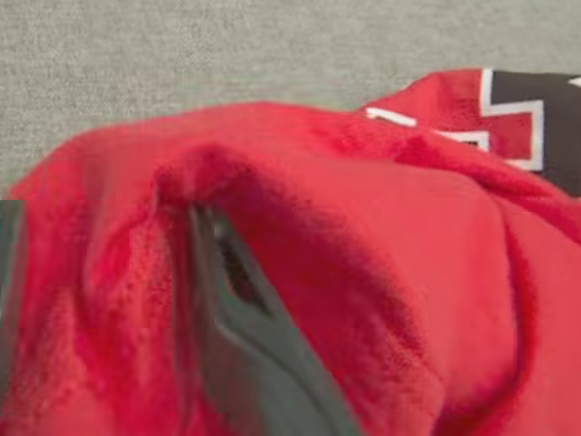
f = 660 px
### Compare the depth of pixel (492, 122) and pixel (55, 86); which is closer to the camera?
Pixel (55, 86).

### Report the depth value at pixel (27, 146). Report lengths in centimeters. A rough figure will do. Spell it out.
Fourteen centimetres.

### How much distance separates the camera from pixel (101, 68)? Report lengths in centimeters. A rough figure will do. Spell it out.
Sixteen centimetres.

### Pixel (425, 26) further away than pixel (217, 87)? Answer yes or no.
Yes.

